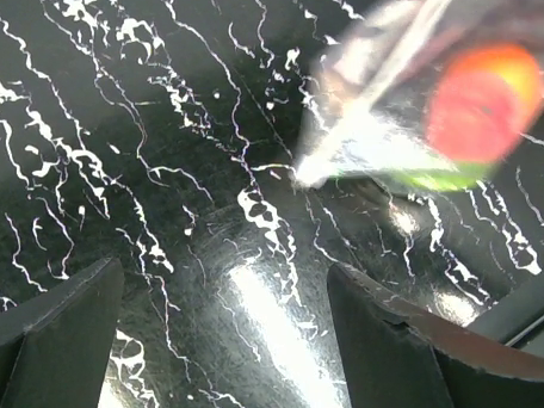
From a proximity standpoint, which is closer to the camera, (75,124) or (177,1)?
(75,124)

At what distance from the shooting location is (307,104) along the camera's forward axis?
1.418 ft

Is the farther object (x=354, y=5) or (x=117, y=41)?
(x=354, y=5)

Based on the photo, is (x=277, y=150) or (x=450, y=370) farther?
(x=277, y=150)

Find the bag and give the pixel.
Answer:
(444, 80)

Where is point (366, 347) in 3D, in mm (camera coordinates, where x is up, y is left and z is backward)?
(-35, -23, -115)

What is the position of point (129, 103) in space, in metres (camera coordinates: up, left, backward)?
(0.089, 0.126, -0.402)

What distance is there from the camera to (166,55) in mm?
417

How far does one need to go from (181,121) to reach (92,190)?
0.10m

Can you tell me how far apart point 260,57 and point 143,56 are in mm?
107

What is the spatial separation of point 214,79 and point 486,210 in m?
0.28

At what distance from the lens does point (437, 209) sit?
0.43m

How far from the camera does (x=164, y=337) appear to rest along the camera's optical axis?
36.6cm

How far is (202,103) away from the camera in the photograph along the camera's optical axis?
414 millimetres

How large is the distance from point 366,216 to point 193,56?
21.2 centimetres

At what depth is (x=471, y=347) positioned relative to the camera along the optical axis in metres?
0.09

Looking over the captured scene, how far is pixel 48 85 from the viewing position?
1.285 feet

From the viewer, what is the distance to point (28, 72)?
0.39m
